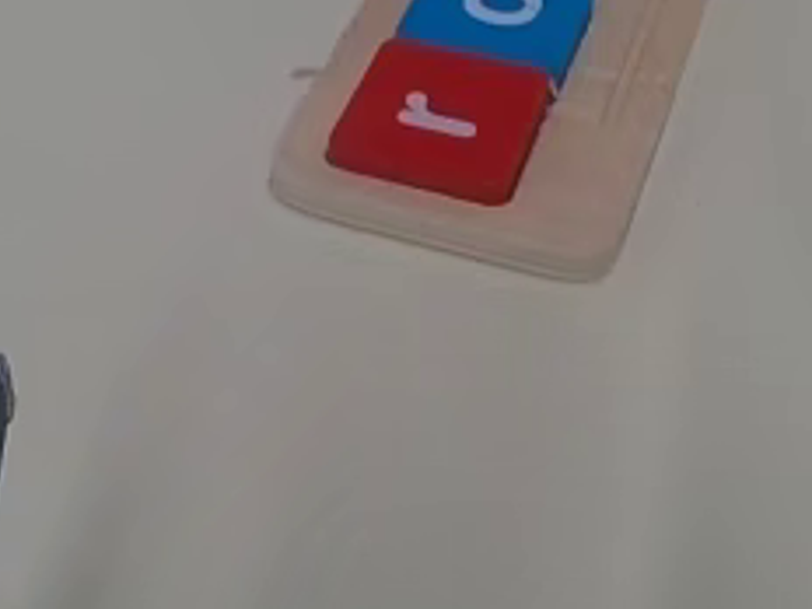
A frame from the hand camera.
Judging by the image, which way, down or up, should the blue tile go to reach the red block seen at (439, 120)?
Options: up | down
Answer:
down
Check this for me: is the red block seen at (439, 120) narrower than 1 cm?
Options: Yes | No
Answer:
No
